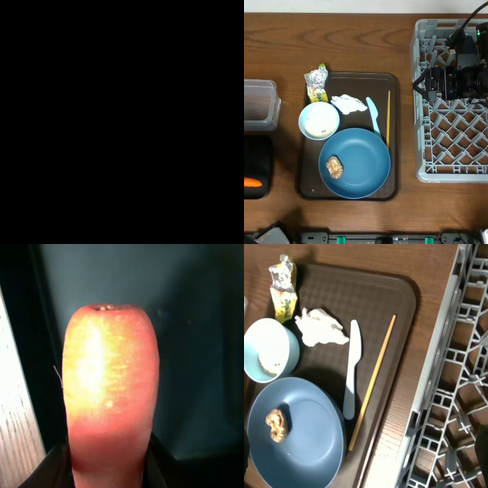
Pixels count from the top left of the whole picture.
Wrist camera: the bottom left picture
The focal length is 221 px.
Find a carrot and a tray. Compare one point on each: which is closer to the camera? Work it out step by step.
Carrot: pixel (109, 379), depth ≈ 7.2 cm
Tray: pixel (209, 346), depth ≈ 16.4 cm
Depths: 7.2 < 16.4
Closer to the camera: carrot
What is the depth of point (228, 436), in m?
0.181
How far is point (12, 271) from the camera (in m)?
0.138
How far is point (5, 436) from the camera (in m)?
0.184
